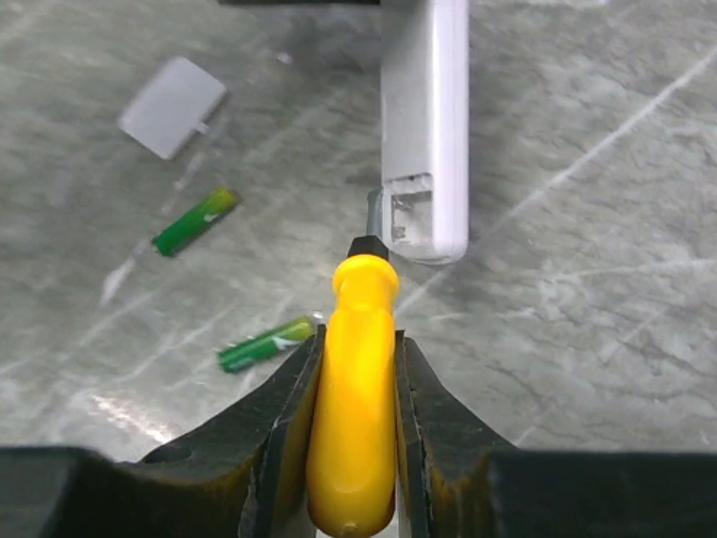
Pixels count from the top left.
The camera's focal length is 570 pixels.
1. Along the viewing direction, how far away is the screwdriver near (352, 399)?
4.5 inches
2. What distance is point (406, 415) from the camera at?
3.7 inches
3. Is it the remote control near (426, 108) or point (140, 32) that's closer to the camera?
the remote control near (426, 108)
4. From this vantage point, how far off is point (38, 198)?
11.4 inches
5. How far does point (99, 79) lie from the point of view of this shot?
12.1 inches
